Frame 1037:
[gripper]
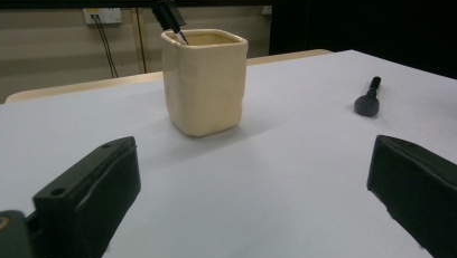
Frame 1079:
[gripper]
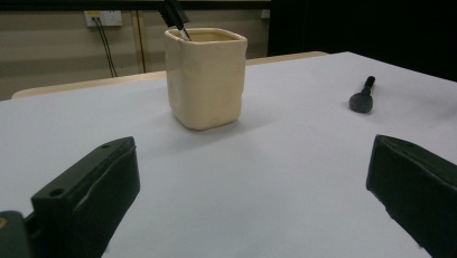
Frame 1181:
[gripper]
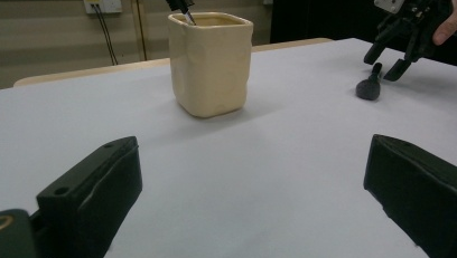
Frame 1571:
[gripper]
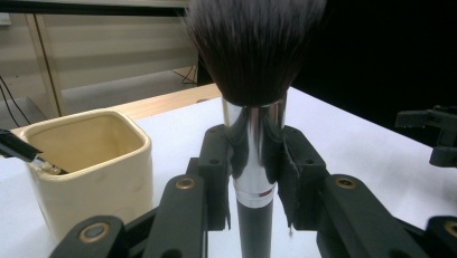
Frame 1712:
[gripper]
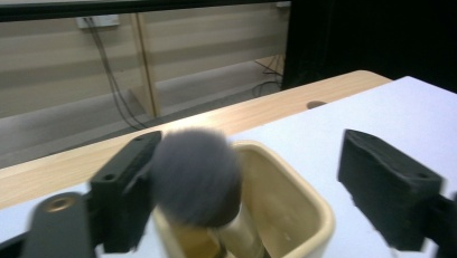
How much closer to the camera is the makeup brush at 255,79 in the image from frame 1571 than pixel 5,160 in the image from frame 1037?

17.6 centimetres

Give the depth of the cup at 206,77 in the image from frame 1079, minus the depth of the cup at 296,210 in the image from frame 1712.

11.8 centimetres

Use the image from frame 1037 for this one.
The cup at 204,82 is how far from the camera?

25.2 centimetres

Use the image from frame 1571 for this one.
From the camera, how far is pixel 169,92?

198.7 centimetres

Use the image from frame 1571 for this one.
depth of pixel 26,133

18.8 centimetres

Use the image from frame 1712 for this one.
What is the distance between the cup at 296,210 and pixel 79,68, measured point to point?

127.1 centimetres

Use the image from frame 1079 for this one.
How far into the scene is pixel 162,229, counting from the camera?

18.7 centimetres

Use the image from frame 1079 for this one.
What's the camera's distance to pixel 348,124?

34.4 centimetres

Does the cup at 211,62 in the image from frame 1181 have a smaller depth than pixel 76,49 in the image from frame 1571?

yes

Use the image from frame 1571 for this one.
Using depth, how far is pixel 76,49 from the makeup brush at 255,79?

150.3 centimetres

